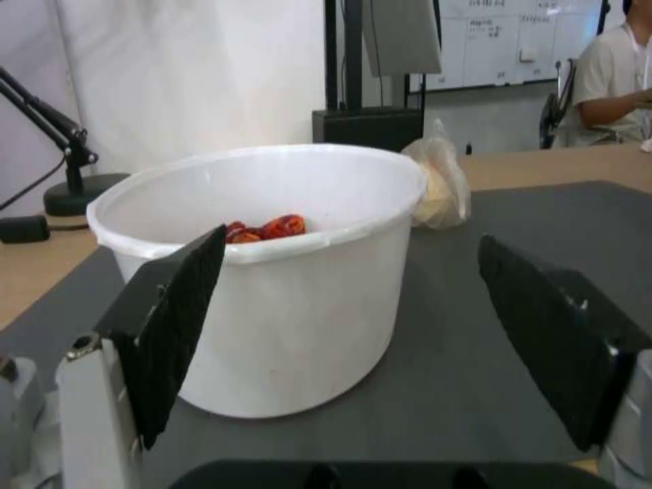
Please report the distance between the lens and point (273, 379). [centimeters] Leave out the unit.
17.4
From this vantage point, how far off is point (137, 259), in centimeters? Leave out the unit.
15.3
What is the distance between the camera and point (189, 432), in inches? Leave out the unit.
7.2
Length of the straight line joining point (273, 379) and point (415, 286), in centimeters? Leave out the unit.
17.0
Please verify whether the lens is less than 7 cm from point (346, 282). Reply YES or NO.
NO.
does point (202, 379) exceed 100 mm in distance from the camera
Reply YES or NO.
YES.
